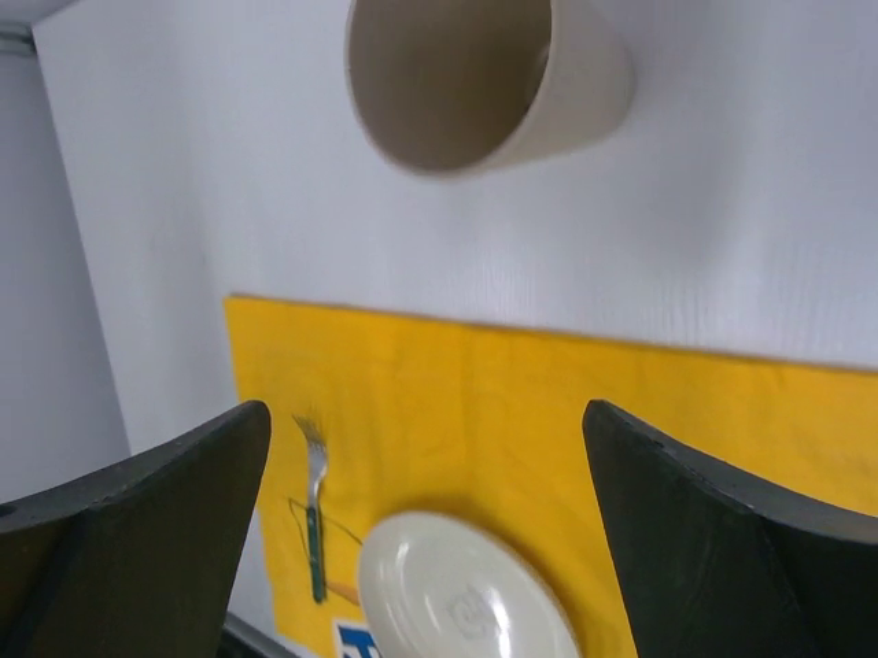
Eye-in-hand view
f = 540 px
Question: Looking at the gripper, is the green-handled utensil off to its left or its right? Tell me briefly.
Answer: Confirmed: left.

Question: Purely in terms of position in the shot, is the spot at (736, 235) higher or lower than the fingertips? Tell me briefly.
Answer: The spot at (736, 235) is higher in the shot.

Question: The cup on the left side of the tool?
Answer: no

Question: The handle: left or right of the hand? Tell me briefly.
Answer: Left!

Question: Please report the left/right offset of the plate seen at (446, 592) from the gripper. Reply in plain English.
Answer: 1.0 cm to the right to line up with the plate.

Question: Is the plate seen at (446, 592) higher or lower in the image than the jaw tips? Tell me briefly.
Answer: In the image, the plate seen at (446, 592) appears lower than the jaw tips.

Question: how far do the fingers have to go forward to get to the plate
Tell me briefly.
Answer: 3.4 cm or so.

